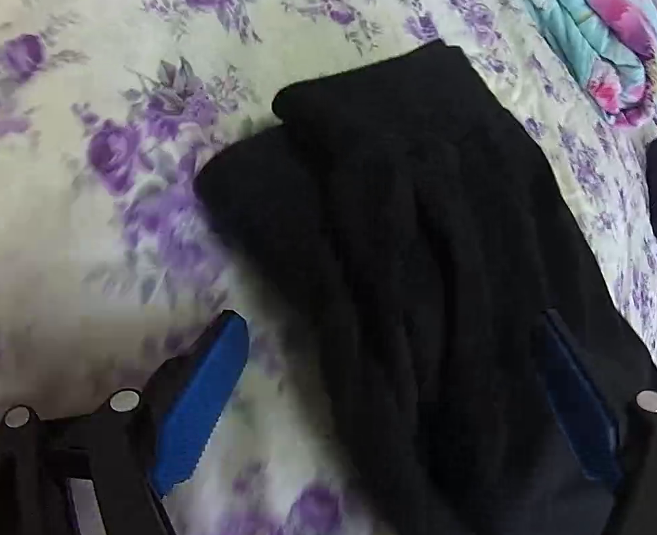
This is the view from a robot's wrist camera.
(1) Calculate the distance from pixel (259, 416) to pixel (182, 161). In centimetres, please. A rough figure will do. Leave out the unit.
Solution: 8
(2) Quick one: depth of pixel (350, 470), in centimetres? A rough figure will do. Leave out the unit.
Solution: 12
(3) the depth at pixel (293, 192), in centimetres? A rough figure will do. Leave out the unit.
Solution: 12
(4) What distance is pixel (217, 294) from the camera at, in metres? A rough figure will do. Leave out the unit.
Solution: 0.12
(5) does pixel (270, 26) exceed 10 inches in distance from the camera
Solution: no
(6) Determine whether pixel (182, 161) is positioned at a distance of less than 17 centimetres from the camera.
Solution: yes
